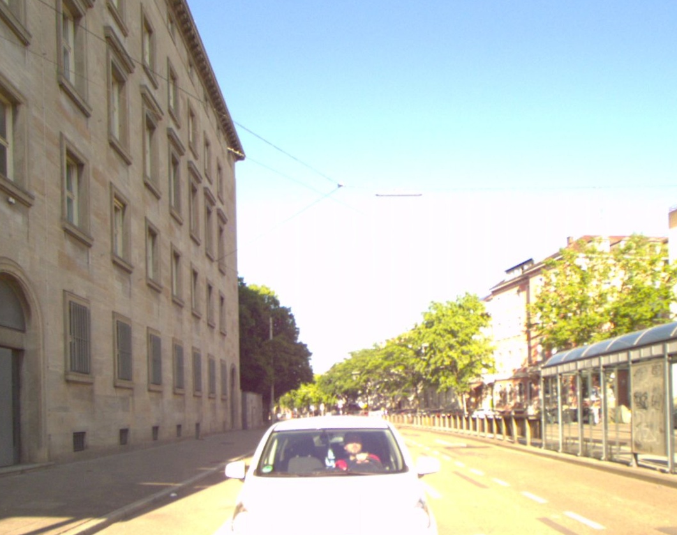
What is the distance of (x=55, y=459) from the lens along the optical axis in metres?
14.1

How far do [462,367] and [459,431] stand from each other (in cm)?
3772

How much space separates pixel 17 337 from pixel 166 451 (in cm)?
831

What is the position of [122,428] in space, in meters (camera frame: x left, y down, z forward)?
(7.25, 5.31, 18.65)

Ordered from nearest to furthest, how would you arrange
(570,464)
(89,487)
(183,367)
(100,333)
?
(89,487), (570,464), (100,333), (183,367)

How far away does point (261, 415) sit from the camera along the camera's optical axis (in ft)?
170

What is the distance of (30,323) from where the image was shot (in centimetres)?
1410

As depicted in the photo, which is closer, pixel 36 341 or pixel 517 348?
pixel 36 341

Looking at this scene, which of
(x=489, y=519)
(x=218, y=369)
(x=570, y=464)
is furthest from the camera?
(x=218, y=369)

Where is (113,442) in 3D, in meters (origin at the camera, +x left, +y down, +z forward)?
(7.25, 5.52, 17.81)

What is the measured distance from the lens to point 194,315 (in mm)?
29326

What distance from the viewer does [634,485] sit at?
1036 cm

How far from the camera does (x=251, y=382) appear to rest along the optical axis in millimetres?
52852

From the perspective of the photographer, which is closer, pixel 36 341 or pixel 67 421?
pixel 36 341

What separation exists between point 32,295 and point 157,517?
751cm

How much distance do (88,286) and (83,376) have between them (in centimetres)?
269

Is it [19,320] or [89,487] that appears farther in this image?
[19,320]

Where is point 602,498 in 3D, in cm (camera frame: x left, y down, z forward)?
(-445, 384, 917)

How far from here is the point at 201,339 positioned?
100ft

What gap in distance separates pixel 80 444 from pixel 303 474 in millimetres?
12586

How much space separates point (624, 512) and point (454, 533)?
2.82m

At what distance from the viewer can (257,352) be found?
169 ft

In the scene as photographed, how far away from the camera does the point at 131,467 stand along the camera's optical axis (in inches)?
603
